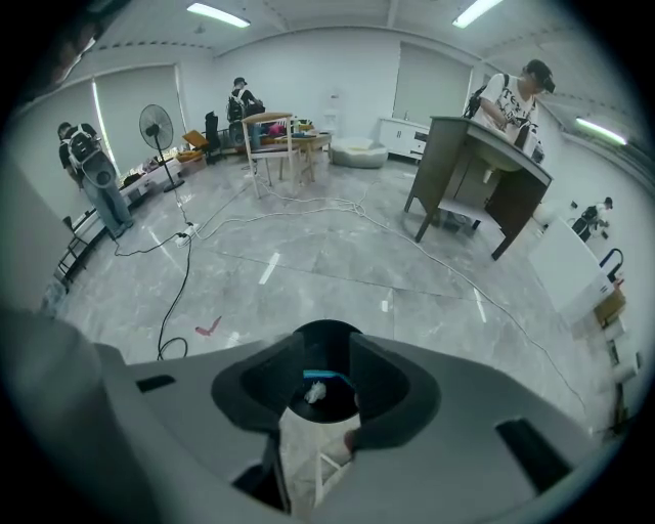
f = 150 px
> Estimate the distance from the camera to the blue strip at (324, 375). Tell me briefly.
It's 41.1 cm away.
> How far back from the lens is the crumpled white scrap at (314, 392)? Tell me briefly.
Approximately 37.5 cm.
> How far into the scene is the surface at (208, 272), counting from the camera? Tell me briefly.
Approximately 71.6 cm.
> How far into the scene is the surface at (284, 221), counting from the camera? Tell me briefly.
102.3 cm.
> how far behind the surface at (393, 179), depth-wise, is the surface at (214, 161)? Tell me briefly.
By about 97.2 cm.
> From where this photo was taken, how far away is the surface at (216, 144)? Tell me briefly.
Approximately 255.9 cm.
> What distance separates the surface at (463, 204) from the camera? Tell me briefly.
Its depth is about 93.4 cm.
